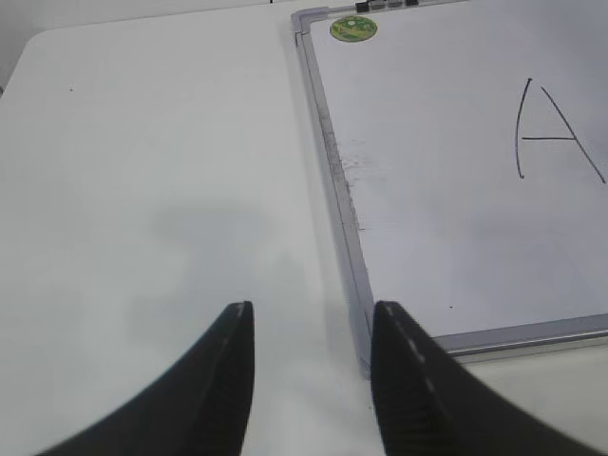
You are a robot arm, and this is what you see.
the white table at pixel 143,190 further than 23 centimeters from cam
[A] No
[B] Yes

[B]

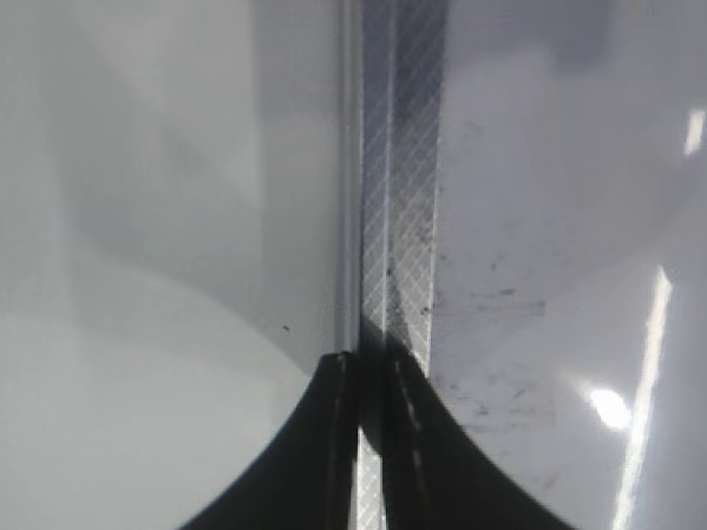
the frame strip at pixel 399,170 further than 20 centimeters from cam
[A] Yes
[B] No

[B]

